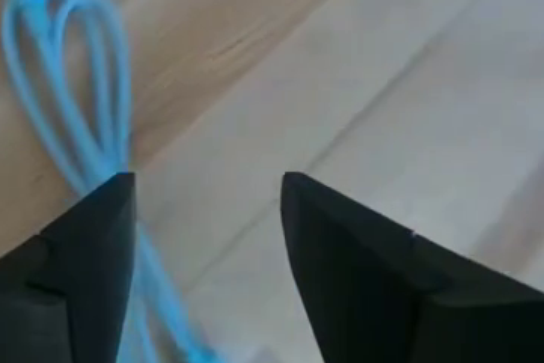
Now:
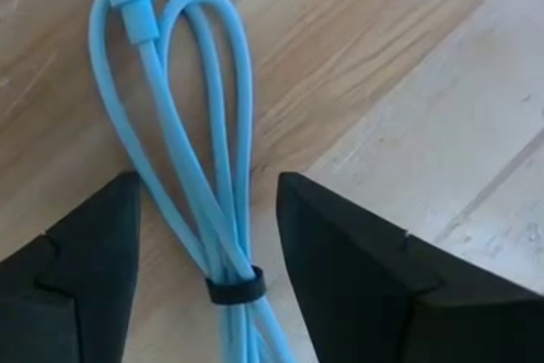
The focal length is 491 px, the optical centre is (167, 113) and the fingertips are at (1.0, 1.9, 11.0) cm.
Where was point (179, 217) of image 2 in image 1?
[69, 166]
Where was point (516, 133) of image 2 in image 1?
[344, 109]
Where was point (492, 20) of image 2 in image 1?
[320, 25]
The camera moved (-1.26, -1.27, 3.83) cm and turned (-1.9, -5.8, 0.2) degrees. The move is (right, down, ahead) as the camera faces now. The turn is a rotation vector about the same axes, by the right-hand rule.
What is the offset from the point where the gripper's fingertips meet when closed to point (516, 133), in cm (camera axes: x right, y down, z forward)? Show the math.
Same point in image 1: (344, 109)
Lens distortion: small
Without the rotation = (344, 109) rotated by (1.9, 5.8, -0.2) degrees = (403, 91)
Parallax in x = 403 − 516 = -113 px
Pixels from centre = 403 − 167 = 236 px
Depth = (focal length × move right − pixels from centre × move ahead) ÷ parallax = (491 × (-1.26) − 236 × 3.83) ÷ (-113) = (-618.66 − 903.88) ÷ (-113) = -1522.54 ÷ (-113) = 13.5 cm
Right of the camera = (x − centre x) × depth ÷ focal length = (516 − 167) × 13.5 ÷ 491 = 9.6 cm
Down from the camera = (y − centre y) × depth ÷ focal length = (133 − 113) × 13.5 ÷ 491 = 0.5 cm
Offset = (right, down, depth) − fingertips = (9.6, 0.5, 13.5) − (1.0, 1.9, 11.0) = (8.6, -1.4, 2.5) cm
Between the fingers? no
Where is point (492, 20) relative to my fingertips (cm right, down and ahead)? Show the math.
Same point in image 1: (320, 25)
Lens distortion: small
Without the rotation = (320, 25) rotated by (1.9, 5.8, -0.2) degrees = (377, 4)
Parallax in x = 377 − 492 = -115 px
Pixels from centre = 377 − 167 = 210 px
Depth = (focal length × move right − pixels from centre × move ahead) ÷ parallax = (491 × (-1.26) − 210 × 3.83) ÷ (-115) = (-618.66 − 804.3) ÷ (-115) = -1422.96 ÷ (-115) = 12.4 cm
Right of the camera = (x − centre x) × depth ÷ focal length = (492 − 167) × 12.4 ÷ 491 = 8.2 cm
Down from the camera = (y − centre y) × depth ÷ focal length = (20 − 113) × 12.4 ÷ 491 = -2.3 cm
Offset = (right, down, depth) − fingertips = (8.2, -2.3, 12.4) − (1.0, 1.9, 11.0) = (7.2, -4.2, 1.4) cm
Between the fingers? no
